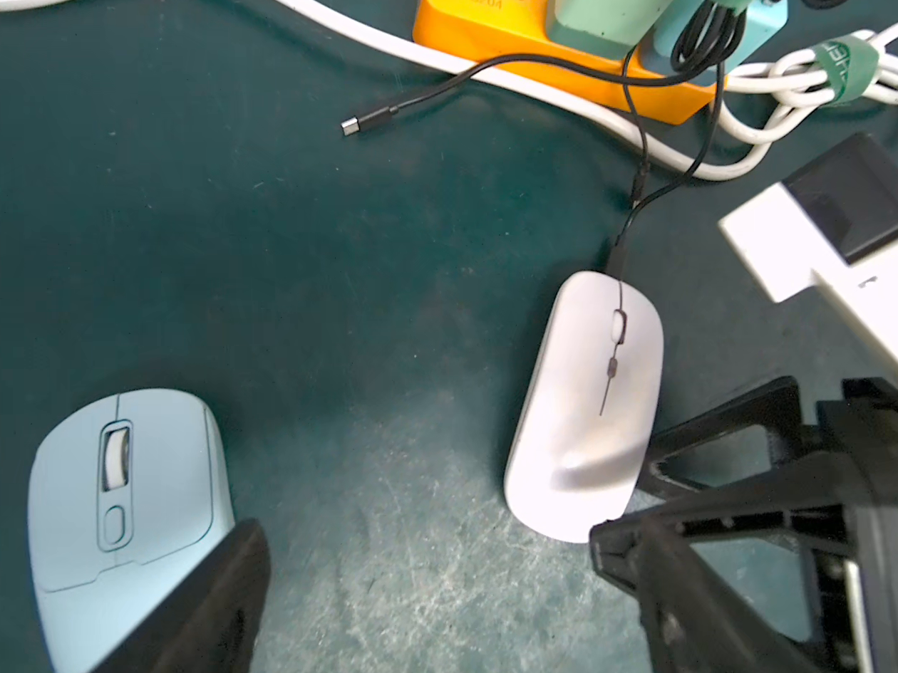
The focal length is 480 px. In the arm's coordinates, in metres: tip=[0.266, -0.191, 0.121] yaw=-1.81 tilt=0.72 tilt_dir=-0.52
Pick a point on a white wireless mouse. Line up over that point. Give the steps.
White wireless mouse: at (587, 400)
Spot straight below the gripper: (388, 468)
Gap right in the picture: about 0.081 m
Gap up in the picture: about 0.026 m
Picture right, in the arm's axes = (cos(yaw), sin(yaw)) = (cos(-1.81), sin(-1.81)) = (-0.237, -0.972)
Picture up, in the arm's axes = (-sin(yaw), cos(yaw)) = (0.972, -0.237)
Move = gap right * picture right + gap up * picture up = 0.081 * (-0.237, -0.972) + 0.026 * (0.972, -0.237) = (0.006, -0.085) m
New position = tip + move = (0.266, -0.191) + (0.006, -0.085) = (0.272, -0.276) m
Length of the move = sqrt(0.006^2 + (-0.085)^2) = 0.085 m
Lined up before the move (within 0.02 m)? 0.085 >= 0.02, so no
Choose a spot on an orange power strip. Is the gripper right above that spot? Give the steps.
Orange power strip: at (485, 24)
Spot straight below the gripper: (388, 468)
Gap right in the picture: about 0.036 m
Gap up in the picture: about 0.182 m
Picture right, in the arm's axes = (cos(yaw), sin(yaw)) = (cos(-1.81), sin(-1.81)) = (-0.237, -0.972)
Picture up, in the arm's axes = (-sin(yaw), cos(yaw)) = (0.972, -0.237)
Move = gap right * picture right + gap up * picture up = 0.036 * (-0.237, -0.972) + 0.182 * (0.972, -0.237) = (0.168, -0.078) m
New position = tip + move = (0.266, -0.191) + (0.168, -0.078) = (0.434, -0.269) m
Length of the move = sqrt(0.168^2 + (-0.078)^2) = 0.185 m
Lined up (within 0.02 m)? 0.185 >= 0.02, so no
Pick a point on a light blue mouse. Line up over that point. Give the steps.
Light blue mouse: at (120, 511)
Spot straight below the gripper: (388, 468)
Gap right in the picture: about -0.088 m
Gap up in the picture: about -0.005 m
Picture right, in the arm's axes = (cos(yaw), sin(yaw)) = (cos(-1.81), sin(-1.81)) = (-0.237, -0.972)
Picture up, in the arm's axes = (-sin(yaw), cos(yaw)) = (0.972, -0.237)
Move = gap right * picture right + gap up * picture up = -0.088 * (-0.237, -0.972) + (-0.005) * (0.972, -0.237) = (0.016, 0.087) m
New position = tip + move = (0.266, -0.191) + (0.016, 0.087) = (0.282, -0.104) m
Length of the move = sqrt(0.016^2 + 0.087^2) = 0.088 m
Lined up before the move (within 0.02 m)? 0.088 >= 0.02, so no
